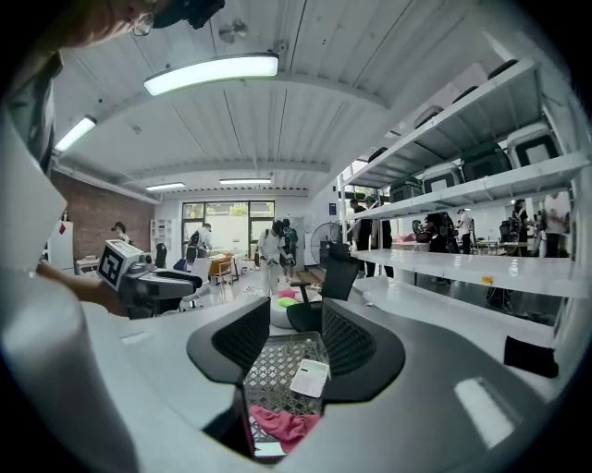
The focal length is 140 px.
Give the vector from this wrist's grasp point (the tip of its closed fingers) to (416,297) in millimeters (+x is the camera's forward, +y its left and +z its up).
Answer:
(839, -1079, -547)

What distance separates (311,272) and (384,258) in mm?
3130

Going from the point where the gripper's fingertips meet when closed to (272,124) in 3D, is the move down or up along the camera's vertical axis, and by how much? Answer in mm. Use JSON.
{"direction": "up", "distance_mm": 1657}

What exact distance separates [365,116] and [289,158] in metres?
1.685

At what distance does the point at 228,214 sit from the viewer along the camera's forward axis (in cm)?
468.2

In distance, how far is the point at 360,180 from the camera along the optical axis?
1.478 metres

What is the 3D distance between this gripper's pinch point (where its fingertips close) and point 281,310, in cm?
187.7

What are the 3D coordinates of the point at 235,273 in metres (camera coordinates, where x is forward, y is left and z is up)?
(3.789, 1.789, -1.261)

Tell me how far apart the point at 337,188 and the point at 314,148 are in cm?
303.3

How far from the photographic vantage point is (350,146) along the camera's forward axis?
2.204m

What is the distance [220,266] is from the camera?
275.1 centimetres

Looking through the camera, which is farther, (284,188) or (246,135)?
(284,188)

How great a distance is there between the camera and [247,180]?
9.825ft

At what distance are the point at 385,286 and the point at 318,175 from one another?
3.221m

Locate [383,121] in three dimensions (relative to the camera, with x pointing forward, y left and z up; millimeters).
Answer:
(1382, -1147, 1450)

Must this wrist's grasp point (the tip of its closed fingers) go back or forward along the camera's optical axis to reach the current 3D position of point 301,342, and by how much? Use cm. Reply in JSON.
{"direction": "forward", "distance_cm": 55.0}

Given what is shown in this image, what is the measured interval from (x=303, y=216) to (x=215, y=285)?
3.425m

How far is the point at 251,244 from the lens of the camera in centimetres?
477.2

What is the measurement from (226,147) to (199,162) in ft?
2.851

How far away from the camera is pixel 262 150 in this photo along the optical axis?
95.93 inches

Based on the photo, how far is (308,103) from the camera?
1.405 m

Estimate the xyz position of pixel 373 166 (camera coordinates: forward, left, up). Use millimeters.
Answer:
(1072, -672, 564)

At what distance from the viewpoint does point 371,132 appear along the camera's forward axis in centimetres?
165.8

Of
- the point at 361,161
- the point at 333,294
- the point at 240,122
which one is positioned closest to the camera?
the point at 333,294

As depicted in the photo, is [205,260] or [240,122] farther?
[205,260]

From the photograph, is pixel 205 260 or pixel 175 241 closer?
pixel 205 260

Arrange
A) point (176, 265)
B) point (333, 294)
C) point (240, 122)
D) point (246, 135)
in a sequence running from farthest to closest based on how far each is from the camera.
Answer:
point (176, 265) > point (246, 135) > point (240, 122) > point (333, 294)
